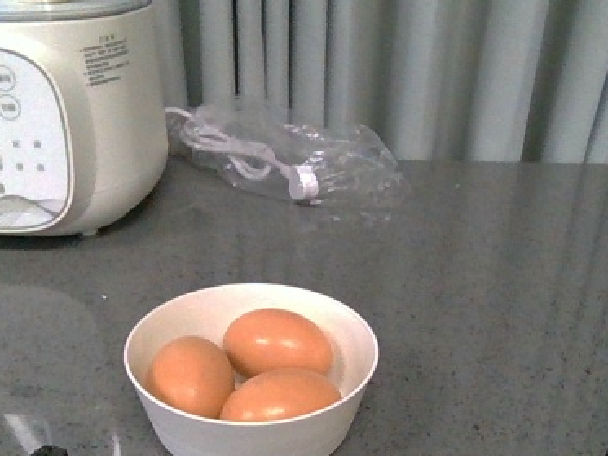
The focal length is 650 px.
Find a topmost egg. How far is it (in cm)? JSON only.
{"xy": [266, 339], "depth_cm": 32.8}
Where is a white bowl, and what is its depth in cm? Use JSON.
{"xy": [286, 448], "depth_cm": 27.4}
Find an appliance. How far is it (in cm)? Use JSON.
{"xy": [10, 74], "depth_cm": 42.6}
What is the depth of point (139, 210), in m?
0.584
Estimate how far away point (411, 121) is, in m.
0.710
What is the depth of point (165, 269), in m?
0.482
